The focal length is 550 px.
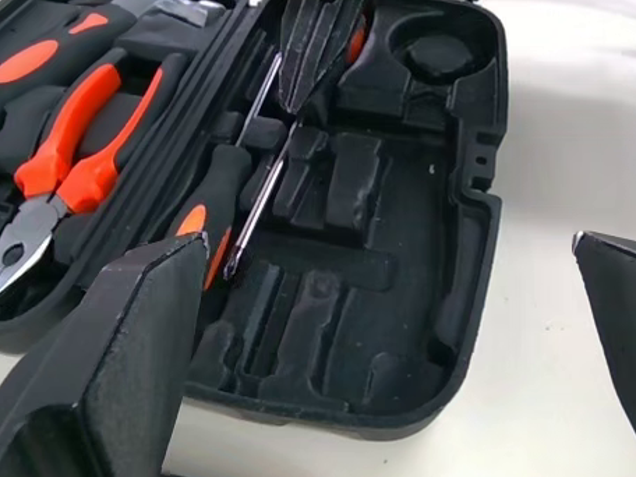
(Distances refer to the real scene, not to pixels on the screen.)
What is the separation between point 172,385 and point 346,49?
0.193 meters

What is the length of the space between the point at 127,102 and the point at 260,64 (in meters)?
0.072

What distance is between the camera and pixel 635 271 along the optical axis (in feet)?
0.266

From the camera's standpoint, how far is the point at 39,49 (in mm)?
294

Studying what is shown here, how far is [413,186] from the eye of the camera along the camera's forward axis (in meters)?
0.259

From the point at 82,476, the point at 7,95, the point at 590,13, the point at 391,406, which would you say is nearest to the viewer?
the point at 82,476

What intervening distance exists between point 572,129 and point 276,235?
0.166m

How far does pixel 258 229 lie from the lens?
0.801 feet

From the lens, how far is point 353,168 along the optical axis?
0.243m

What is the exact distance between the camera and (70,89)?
27.9 cm

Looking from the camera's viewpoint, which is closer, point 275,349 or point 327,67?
point 275,349

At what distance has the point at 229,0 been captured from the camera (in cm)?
32.7

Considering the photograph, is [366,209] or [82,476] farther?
[366,209]

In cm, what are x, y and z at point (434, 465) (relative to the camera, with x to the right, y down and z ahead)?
(4.0, 7.8, 19.0)

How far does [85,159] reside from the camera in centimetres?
24.9

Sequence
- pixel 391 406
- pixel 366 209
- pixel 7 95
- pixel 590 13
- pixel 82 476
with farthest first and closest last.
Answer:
pixel 590 13 > pixel 7 95 > pixel 366 209 > pixel 391 406 > pixel 82 476

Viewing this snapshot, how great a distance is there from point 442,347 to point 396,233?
65mm

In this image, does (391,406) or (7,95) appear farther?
(7,95)

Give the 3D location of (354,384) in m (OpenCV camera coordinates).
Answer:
(0.014, 0.053, 0.203)

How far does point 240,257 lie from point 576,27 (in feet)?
0.838

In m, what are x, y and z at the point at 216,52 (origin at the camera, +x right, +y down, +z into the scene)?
(-0.053, -0.097, 0.288)

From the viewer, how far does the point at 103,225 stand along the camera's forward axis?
227 mm

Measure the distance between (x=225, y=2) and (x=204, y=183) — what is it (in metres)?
0.146
